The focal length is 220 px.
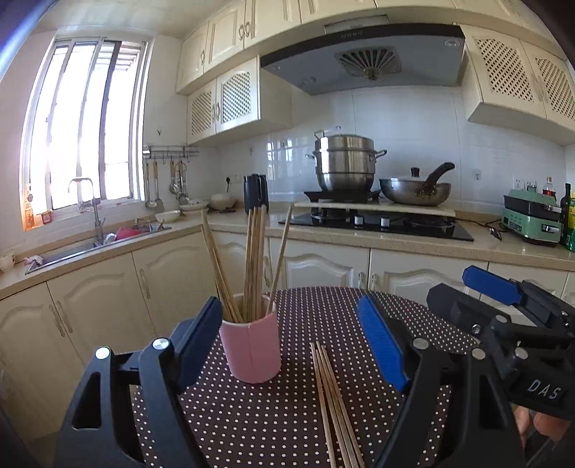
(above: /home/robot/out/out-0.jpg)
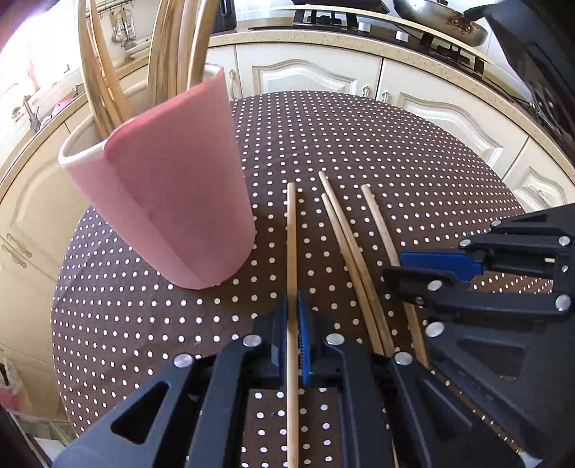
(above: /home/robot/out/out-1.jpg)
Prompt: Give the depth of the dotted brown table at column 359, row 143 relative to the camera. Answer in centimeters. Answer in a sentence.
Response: It's roughly 20.4 cm from the lens.

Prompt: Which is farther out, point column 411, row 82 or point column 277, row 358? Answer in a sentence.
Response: That would be point column 411, row 82.

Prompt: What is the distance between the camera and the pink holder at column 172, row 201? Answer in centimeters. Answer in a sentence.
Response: The camera is 6.8 cm from the pink holder at column 172, row 201.

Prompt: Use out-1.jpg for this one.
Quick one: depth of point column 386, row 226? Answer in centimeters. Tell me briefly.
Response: Close to 15.1 cm.

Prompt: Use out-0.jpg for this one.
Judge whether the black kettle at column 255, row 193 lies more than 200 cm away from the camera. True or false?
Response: false

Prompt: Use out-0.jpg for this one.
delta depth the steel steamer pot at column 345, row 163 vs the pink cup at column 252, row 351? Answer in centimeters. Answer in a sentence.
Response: The steel steamer pot at column 345, row 163 is farther by 58.7 cm.

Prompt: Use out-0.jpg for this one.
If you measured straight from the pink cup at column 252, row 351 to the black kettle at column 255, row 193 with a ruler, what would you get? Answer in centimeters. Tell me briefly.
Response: Approximately 102.2 cm.

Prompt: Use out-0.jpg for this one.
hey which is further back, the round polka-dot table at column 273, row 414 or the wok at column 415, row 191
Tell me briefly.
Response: The wok.

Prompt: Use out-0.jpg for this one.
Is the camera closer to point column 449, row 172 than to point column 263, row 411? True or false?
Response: false

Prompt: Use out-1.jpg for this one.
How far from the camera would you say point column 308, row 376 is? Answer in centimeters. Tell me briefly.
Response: Depth: 6.4 cm.

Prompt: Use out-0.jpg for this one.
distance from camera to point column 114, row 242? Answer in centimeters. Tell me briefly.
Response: Looks like 74.9 cm.

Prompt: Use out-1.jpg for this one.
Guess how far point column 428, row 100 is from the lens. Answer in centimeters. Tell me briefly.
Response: Approximately 34.6 cm.

